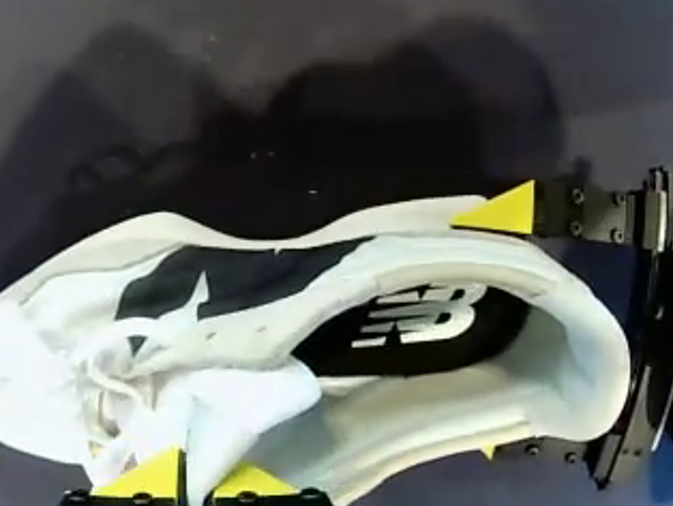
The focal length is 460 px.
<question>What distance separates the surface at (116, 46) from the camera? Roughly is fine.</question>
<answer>The camera is 19cm from the surface at (116, 46).</answer>
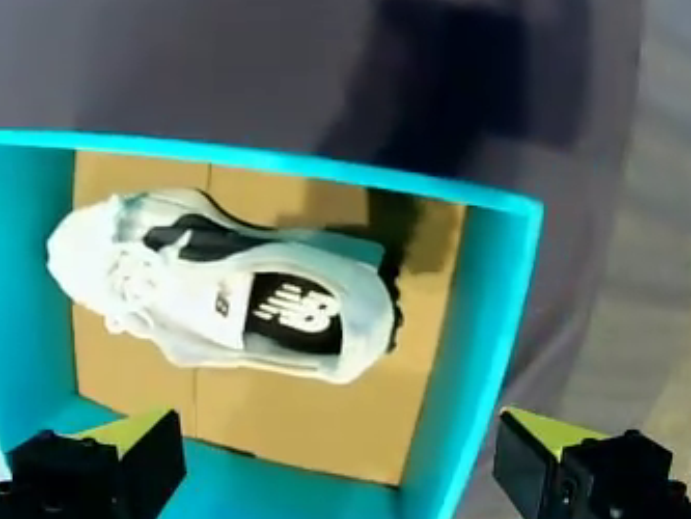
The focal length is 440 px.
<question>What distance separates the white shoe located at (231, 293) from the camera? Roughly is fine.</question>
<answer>The camera is 26cm from the white shoe located at (231, 293).</answer>
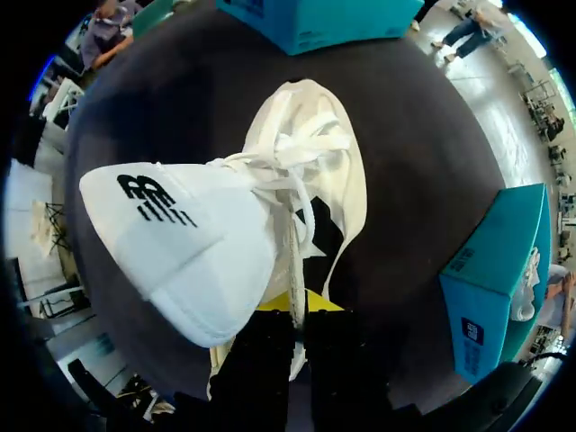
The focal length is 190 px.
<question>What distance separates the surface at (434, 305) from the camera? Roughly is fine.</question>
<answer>The camera is 23cm from the surface at (434, 305).</answer>
